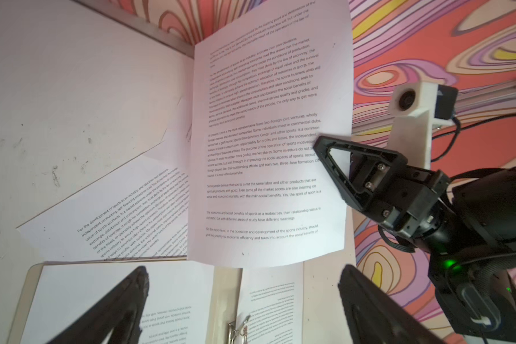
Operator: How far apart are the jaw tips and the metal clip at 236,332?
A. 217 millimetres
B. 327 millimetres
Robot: B
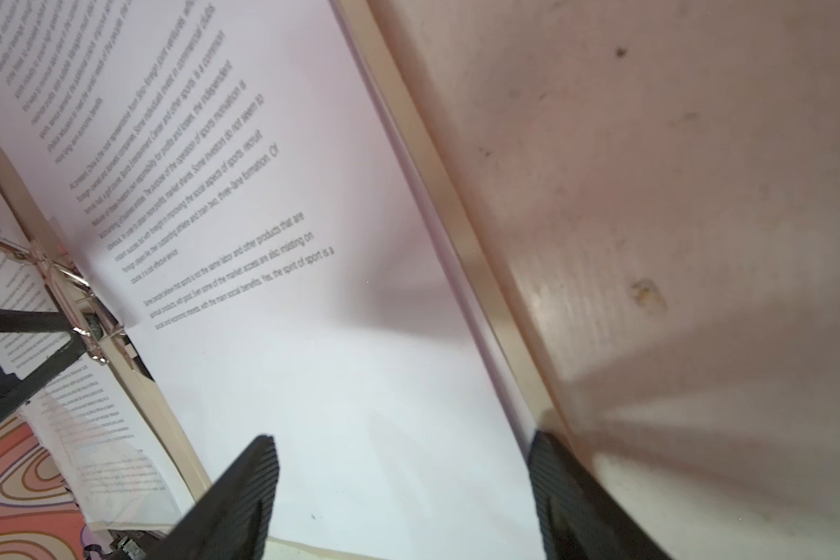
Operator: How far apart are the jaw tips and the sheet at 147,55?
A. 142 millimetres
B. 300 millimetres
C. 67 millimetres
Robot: A
